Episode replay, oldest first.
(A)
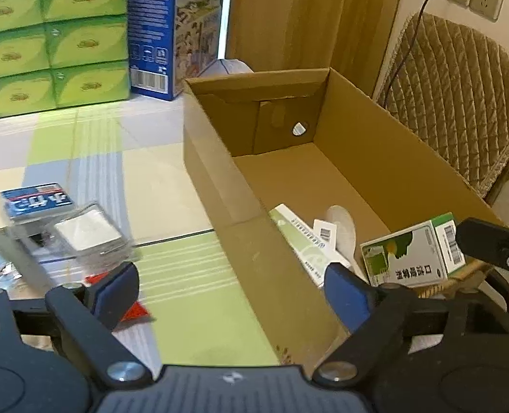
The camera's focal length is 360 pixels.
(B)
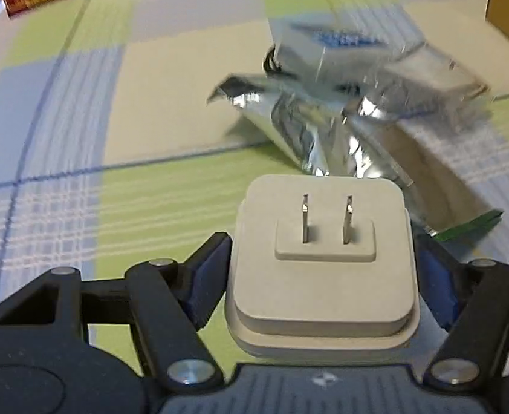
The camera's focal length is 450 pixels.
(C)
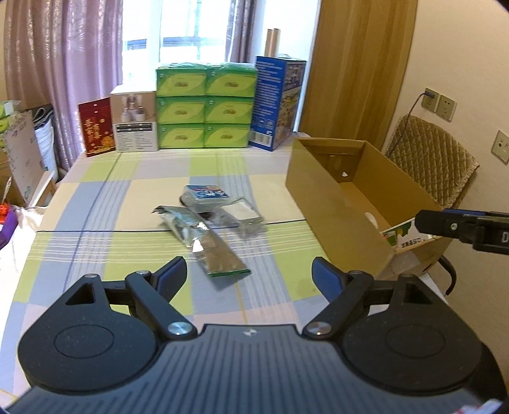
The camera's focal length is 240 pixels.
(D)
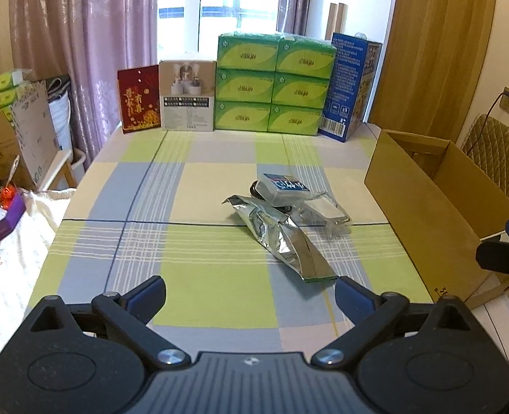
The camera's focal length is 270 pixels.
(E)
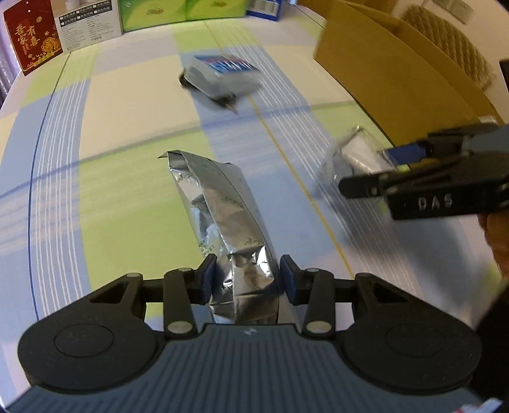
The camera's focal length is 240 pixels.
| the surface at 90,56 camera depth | 29.1 cm. |
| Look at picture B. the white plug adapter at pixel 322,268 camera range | 12.2 cm. |
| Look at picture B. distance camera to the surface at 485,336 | 6.9 cm. |
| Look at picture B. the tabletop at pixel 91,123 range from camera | 34.1 cm. |
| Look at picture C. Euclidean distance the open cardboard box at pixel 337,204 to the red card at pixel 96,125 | 62.6 cm. |
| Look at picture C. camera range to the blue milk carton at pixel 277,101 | 61.1 cm. |
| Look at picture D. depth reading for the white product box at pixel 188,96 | 57.4 cm. |
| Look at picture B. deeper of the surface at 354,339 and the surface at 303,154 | The surface at 303,154. |
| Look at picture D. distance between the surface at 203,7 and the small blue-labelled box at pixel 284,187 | 152.8 cm. |
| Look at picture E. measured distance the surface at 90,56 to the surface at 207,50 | 21.9 cm. |
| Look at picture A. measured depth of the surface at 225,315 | 33.6 cm. |
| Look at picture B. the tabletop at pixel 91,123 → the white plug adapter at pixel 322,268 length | 27.7 cm. |
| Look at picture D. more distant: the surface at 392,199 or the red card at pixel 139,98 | The red card at pixel 139,98. |
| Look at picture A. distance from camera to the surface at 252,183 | 47.4 cm. |
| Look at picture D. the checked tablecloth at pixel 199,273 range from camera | 34.3 cm. |
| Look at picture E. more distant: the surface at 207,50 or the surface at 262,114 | The surface at 207,50. |
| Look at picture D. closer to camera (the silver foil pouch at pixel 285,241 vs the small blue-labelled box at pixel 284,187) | The silver foil pouch. |
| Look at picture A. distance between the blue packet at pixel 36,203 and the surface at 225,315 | 23.2 cm. |
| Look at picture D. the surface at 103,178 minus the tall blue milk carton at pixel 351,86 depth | -11.0 cm. |
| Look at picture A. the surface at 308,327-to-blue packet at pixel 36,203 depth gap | 10.4 cm. |
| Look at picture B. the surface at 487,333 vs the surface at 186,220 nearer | The surface at 487,333. |
